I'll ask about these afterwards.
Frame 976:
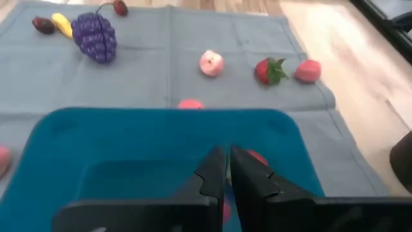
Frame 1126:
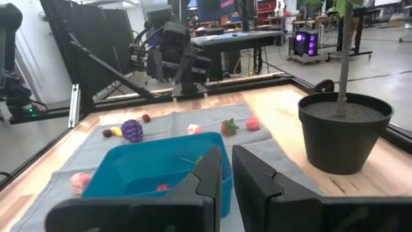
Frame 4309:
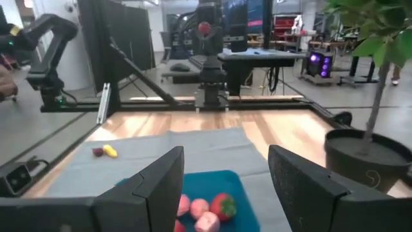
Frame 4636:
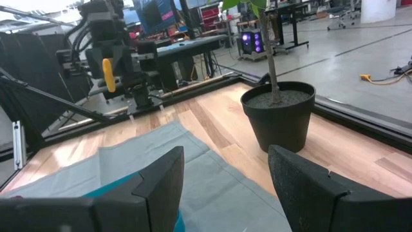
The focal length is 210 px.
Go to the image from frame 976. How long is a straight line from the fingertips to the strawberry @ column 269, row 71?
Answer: 19.1 centimetres
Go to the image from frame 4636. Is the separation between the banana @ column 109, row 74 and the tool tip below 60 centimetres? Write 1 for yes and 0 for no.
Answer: 1
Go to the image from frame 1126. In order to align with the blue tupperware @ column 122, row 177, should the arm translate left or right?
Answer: Left
